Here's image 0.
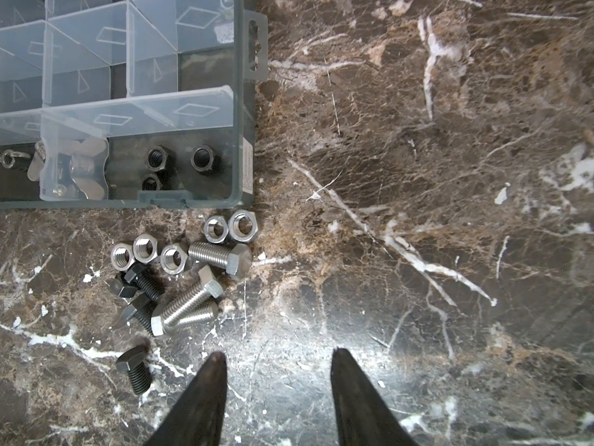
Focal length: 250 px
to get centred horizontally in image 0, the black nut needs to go right.
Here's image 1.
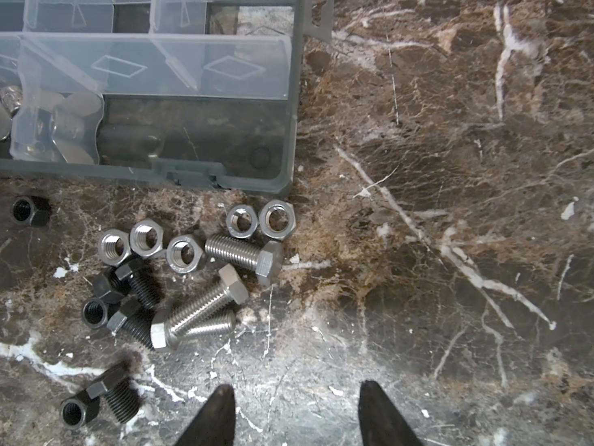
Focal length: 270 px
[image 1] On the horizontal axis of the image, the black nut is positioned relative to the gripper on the left.
